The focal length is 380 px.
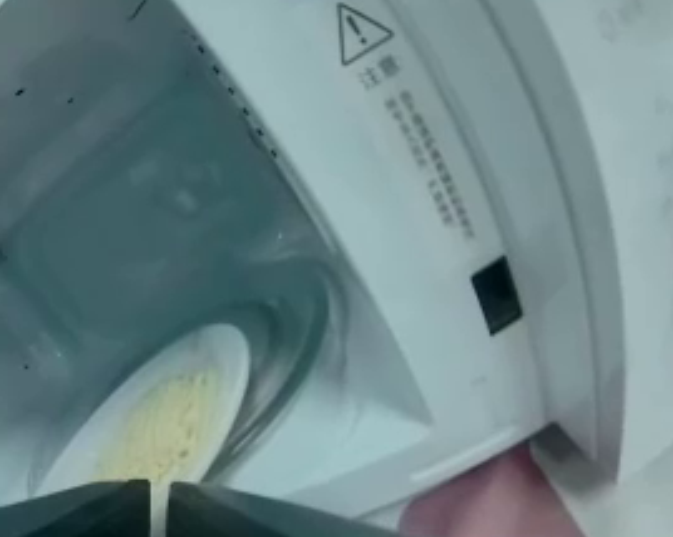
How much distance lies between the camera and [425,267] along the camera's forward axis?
0.101 meters

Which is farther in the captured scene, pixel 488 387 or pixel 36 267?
pixel 36 267

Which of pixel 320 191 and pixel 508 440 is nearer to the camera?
pixel 320 191

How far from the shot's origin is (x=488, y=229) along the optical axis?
10.1 centimetres

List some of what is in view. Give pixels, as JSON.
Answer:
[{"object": "plate", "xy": [161, 407]}]

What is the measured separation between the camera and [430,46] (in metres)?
0.081

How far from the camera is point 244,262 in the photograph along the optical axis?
14.02 inches

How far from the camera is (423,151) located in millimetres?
91

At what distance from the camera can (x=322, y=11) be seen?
0.077m

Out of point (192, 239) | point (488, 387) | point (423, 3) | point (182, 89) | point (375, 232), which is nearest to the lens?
point (423, 3)

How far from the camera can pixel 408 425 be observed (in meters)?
0.128

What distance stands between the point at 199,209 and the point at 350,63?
0.282 metres

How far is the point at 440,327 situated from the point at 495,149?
0.046 meters

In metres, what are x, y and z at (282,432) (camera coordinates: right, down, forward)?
(-0.019, 0.068, 0.151)

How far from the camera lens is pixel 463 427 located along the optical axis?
0.407 ft

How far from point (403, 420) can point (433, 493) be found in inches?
1.71

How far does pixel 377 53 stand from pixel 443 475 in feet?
0.425

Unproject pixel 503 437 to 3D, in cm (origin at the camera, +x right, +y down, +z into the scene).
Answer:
(6.0, 5.5, 13.0)
